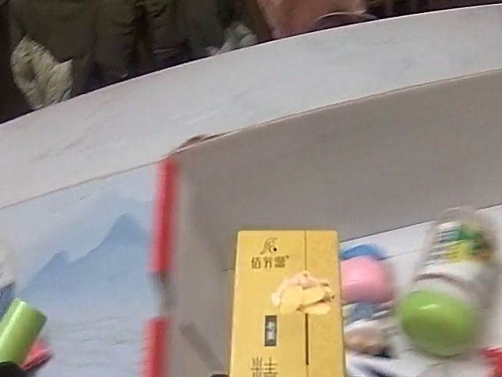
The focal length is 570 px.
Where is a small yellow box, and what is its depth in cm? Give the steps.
Position in the image: (286, 333)
Edge pixels: (231, 355), (343, 355)
Apparent span = 343 - 231 = 112 px
Physical span ≈ 2.7 cm
Distance from the camera = focal length × physical span / apparent span = 570 × 2.7 / 112 = 13.7 cm
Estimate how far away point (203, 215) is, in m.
0.367
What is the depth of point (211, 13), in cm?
115.9
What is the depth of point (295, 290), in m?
0.146
